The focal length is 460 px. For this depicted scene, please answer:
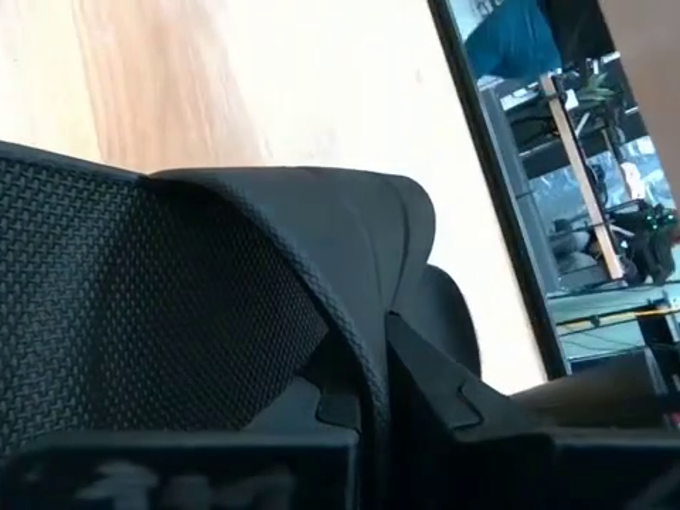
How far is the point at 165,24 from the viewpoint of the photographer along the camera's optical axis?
0.180m

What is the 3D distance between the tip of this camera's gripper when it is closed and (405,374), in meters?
0.034

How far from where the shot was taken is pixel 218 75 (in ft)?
0.654

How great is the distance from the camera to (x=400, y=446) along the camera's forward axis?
0.256 ft

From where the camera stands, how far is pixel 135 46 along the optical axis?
164 millimetres

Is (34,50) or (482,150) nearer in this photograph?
(34,50)

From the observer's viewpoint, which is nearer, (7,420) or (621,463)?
(621,463)

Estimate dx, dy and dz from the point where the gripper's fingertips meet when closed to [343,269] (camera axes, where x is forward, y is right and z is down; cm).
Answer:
(-2.2, -0.6, -1.6)

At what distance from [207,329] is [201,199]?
3.7 cm

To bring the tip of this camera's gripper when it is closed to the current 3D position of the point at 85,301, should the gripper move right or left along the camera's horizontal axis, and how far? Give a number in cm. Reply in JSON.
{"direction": "left", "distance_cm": 6.9}

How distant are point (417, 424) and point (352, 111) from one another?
0.262 metres

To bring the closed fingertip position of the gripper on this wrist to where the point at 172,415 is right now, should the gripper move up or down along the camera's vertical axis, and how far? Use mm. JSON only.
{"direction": "down", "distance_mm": 23}

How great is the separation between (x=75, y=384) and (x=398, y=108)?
33.0 centimetres

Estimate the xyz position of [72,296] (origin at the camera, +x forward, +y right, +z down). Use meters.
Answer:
(0.108, -0.064, 0.010)

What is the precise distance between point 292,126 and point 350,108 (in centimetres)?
7.9

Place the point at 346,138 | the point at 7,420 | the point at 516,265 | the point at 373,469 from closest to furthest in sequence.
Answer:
1. the point at 373,469
2. the point at 7,420
3. the point at 346,138
4. the point at 516,265

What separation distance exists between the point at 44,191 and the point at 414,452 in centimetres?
10.0

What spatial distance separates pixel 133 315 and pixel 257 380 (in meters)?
0.039

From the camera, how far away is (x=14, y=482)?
0.115ft

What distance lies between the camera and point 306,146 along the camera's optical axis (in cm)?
24.2

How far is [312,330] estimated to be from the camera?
14.1 centimetres

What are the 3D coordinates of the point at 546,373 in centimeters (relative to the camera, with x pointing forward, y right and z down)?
(49.7, 21.9, 12.6)

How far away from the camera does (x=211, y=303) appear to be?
5.10 inches

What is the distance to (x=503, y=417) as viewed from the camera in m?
0.061

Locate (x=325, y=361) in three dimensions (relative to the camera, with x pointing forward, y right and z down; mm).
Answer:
(79, -3, 18)

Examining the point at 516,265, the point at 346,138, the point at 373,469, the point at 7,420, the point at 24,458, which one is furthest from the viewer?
the point at 516,265

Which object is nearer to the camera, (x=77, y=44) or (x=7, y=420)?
(x=7, y=420)
